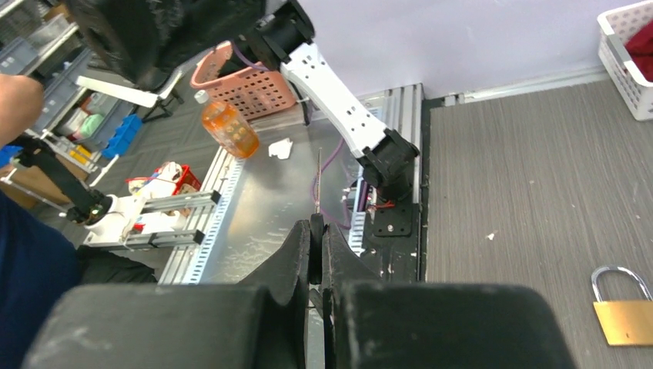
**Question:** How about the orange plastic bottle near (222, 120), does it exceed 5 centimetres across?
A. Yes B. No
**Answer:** A

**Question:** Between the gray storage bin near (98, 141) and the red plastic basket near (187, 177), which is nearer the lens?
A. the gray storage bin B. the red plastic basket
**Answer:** B

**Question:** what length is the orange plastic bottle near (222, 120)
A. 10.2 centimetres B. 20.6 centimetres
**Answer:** B

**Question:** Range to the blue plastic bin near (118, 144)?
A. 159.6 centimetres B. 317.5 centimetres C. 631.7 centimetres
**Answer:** B

